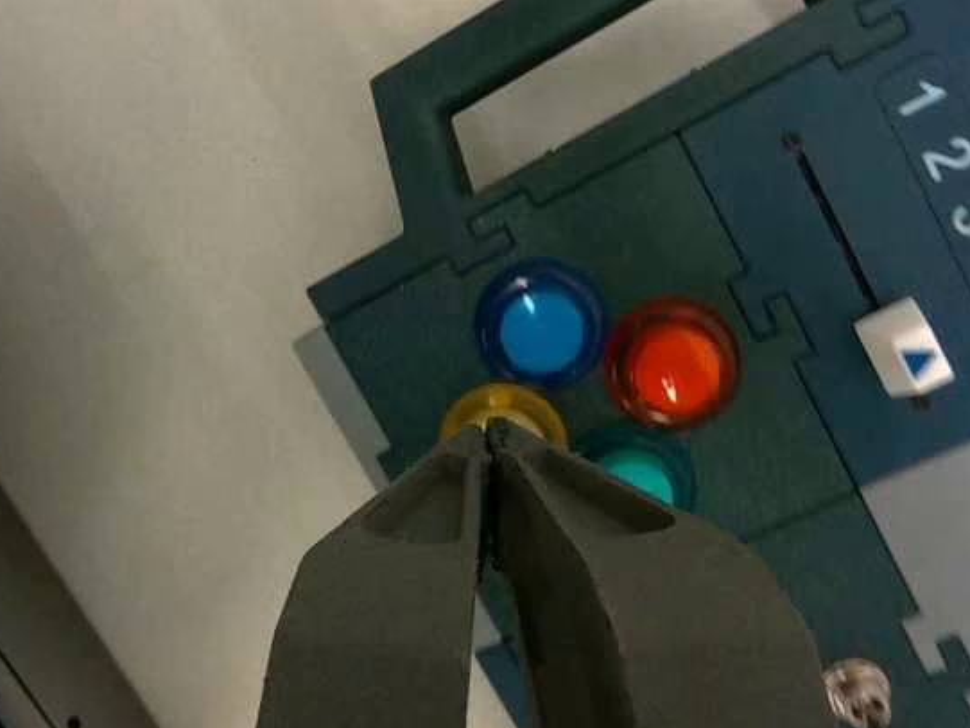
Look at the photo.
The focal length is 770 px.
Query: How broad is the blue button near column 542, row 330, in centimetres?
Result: Approx. 3.2 cm
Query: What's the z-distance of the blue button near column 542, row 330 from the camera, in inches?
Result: Approx. 7.4 in
